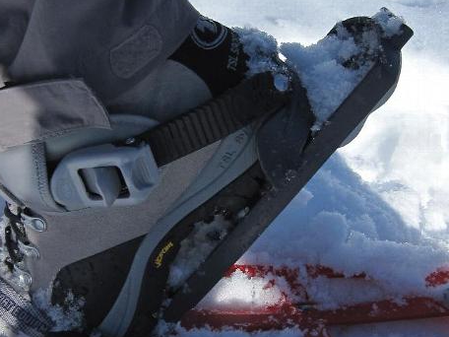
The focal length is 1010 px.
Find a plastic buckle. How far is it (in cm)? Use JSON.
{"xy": [105, 176], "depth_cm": 60.0}
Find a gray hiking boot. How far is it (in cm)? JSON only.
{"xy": [166, 190], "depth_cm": 65.5}
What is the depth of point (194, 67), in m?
0.622
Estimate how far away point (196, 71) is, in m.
0.624
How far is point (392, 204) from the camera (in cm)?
84.2
